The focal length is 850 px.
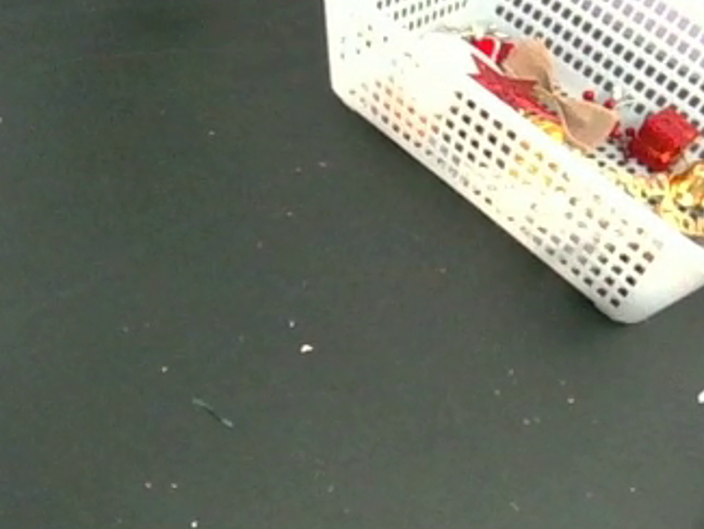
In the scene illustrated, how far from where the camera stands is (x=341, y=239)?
53.8cm

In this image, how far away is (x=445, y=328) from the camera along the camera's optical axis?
51.2 cm

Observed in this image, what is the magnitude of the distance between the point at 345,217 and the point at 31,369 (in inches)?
8.62

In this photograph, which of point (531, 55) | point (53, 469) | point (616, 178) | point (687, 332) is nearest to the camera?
point (53, 469)

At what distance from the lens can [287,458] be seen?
0.43m

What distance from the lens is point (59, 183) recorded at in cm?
51.0

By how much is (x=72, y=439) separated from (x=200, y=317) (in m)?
0.10

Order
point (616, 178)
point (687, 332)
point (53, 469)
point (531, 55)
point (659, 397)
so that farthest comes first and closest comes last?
1. point (531, 55)
2. point (616, 178)
3. point (687, 332)
4. point (659, 397)
5. point (53, 469)

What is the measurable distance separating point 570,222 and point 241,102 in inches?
9.49

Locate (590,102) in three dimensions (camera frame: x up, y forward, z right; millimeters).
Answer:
(124, 668, 185)

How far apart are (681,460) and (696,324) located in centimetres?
11.6

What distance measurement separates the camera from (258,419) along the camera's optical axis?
1.441 ft

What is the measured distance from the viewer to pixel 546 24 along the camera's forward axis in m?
0.71

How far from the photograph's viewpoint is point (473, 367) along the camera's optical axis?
49.9cm

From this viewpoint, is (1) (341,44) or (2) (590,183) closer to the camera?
(2) (590,183)

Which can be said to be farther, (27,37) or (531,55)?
(531,55)

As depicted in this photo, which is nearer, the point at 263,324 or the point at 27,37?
the point at 263,324

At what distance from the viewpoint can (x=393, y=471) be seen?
1.444 feet

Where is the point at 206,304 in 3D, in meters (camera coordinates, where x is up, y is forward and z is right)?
(-0.023, 0.480, -0.082)

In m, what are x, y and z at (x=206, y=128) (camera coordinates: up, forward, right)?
(0.090, 0.574, -0.097)

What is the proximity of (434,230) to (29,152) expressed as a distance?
259mm

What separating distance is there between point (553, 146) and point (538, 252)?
0.305ft

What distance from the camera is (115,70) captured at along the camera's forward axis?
590 mm
